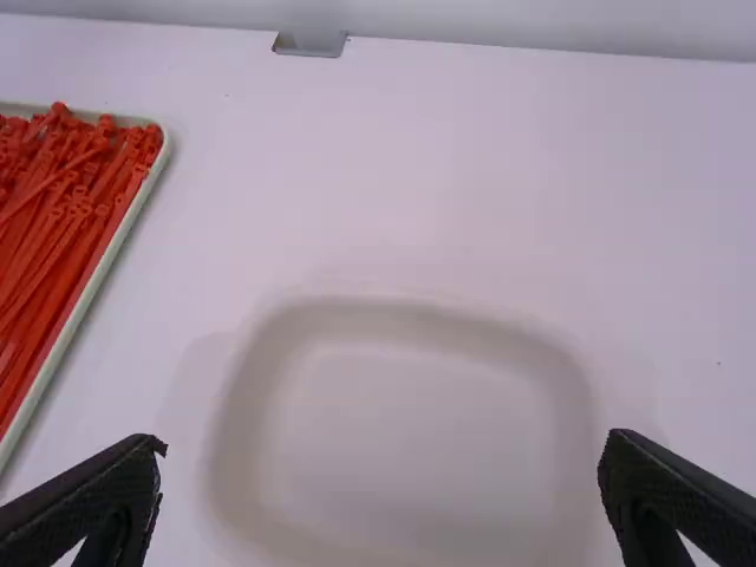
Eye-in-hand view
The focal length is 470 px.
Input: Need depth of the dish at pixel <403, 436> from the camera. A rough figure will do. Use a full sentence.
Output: In this image, the depth of the dish at pixel <403, 436> is roughly 0.25 metres.
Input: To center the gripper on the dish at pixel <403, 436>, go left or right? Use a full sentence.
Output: Aligning the TCP with the dish at pixel <403, 436> requires a shift to the right.
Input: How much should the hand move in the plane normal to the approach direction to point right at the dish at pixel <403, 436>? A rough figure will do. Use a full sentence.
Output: To center the dish at pixel <403, 436> on the tool axis, the gripper moves 0.01 metres to the right and 0.11 metres down.
